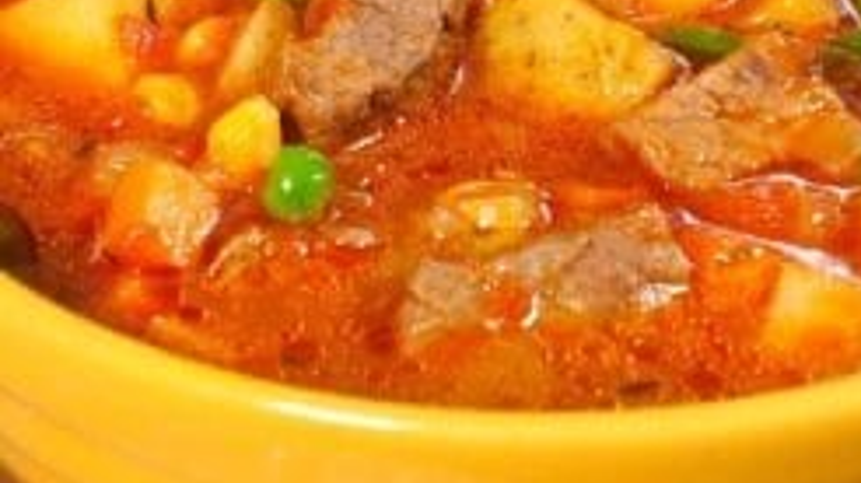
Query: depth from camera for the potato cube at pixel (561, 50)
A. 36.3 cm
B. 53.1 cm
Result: B
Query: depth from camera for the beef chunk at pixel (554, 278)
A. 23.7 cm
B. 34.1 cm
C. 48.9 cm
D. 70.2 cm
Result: C
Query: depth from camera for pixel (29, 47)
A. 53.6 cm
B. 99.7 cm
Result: A
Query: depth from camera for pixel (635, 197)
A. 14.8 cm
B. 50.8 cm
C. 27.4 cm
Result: B
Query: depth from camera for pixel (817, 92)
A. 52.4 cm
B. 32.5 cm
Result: A
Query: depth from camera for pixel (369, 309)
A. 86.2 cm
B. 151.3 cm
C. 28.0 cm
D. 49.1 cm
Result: D
